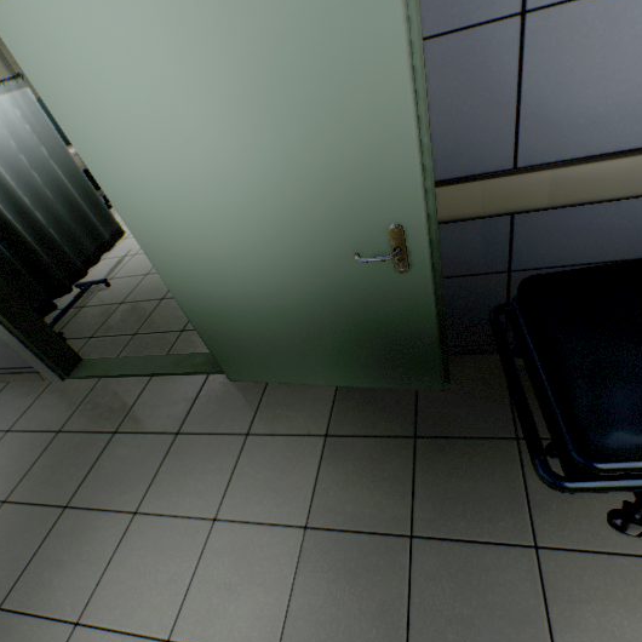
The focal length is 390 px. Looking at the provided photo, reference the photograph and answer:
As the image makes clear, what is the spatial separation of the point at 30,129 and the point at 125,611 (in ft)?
14.3

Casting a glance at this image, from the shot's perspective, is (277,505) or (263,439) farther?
(263,439)

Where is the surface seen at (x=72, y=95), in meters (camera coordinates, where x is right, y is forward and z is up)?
(-0.95, 1.59, 0.86)

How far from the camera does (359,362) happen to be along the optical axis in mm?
2171

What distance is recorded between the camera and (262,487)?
2.04 meters

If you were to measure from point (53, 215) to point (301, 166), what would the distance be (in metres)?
3.75

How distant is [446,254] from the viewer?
1.82 meters

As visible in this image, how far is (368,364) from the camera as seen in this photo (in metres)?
2.15

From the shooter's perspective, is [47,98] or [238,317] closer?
[47,98]

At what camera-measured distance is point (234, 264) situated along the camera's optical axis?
6.37ft

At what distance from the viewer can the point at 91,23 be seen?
4.55 feet

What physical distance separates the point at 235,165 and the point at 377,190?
570 millimetres

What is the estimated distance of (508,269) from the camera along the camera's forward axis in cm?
180

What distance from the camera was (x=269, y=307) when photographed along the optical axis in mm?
2074

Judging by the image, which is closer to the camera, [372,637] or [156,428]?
[372,637]

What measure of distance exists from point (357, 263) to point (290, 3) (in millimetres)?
899

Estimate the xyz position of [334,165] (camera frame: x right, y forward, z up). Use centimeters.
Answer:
(6, 145, 57)

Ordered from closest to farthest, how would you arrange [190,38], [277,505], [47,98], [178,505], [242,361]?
[190,38] → [47,98] → [277,505] → [178,505] → [242,361]

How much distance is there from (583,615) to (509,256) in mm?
1432

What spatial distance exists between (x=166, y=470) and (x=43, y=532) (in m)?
0.72

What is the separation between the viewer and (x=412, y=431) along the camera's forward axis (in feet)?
6.67

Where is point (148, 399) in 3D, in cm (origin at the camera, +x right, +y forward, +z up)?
(-123, 284, -57)

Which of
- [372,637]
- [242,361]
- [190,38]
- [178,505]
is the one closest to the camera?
[190,38]
